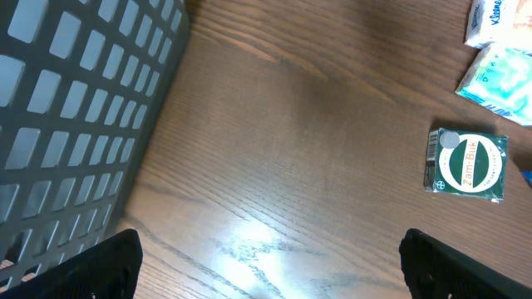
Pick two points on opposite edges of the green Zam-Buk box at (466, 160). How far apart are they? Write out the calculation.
Real span ≈ 6.1 cm
Edge pixels: (462, 195), (470, 132)
Span in the image = sqrt((470 - 462)^2 + (195 - 132)^2) = 64 px
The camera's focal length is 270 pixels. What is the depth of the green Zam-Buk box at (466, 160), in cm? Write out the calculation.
Distance from the camera = focal length * real span / span in the image = 270 * 6.1 / 64 = 25.7 cm
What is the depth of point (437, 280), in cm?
7.6
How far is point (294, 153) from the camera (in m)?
0.302
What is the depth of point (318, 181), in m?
0.297
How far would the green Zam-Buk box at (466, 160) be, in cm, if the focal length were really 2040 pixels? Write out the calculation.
Distance from the camera = focal length * real span / span in the image = 2040 * 6.1 / 64 = 194.4 cm
